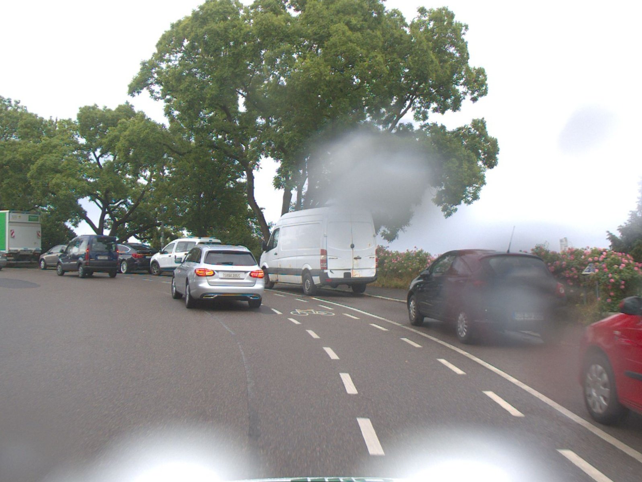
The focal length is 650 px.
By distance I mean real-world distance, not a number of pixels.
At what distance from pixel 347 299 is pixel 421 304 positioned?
542cm

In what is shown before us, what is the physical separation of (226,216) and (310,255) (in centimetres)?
1839

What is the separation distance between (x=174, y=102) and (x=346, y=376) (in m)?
24.5

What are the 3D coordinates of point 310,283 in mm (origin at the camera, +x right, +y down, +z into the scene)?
(-315, 1261, 20116)

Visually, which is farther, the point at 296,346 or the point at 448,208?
the point at 448,208

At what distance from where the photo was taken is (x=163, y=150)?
108 feet

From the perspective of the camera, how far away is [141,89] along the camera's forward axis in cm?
3225

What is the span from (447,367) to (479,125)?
23.6 metres

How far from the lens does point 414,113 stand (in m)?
31.7

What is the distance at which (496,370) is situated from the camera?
8.02 meters

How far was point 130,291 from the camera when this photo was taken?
20.3 metres

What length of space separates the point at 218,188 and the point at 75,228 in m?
18.7

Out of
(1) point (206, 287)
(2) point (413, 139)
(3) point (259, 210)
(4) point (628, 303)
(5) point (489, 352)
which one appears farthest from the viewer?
(3) point (259, 210)

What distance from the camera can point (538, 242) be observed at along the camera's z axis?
16157 mm

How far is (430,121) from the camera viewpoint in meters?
30.9

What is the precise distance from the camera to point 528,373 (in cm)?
785

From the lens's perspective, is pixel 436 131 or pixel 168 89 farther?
pixel 168 89

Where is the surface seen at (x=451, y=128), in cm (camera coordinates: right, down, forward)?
(628, -519, 3139)

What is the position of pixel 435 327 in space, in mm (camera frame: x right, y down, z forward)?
(2157, 1550, 12254)

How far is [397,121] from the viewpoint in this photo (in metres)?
29.7

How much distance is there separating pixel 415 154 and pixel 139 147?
1340 centimetres

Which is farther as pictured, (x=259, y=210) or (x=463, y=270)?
(x=259, y=210)

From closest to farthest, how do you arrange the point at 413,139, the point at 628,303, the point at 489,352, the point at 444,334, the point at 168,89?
the point at 628,303 < the point at 489,352 < the point at 444,334 < the point at 413,139 < the point at 168,89
